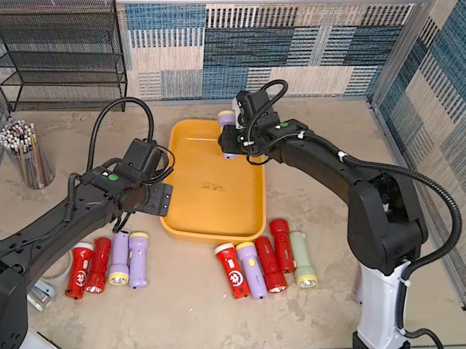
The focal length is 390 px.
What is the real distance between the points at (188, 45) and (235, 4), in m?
0.17
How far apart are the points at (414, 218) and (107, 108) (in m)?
0.52
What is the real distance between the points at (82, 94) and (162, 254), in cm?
59.7
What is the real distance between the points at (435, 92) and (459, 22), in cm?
17.5
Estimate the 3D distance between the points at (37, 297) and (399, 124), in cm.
108.2
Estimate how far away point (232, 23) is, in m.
1.05
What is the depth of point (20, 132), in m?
0.91
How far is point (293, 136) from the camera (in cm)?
68.7
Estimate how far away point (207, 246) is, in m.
0.92
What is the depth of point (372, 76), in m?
1.20
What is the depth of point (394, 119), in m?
1.17
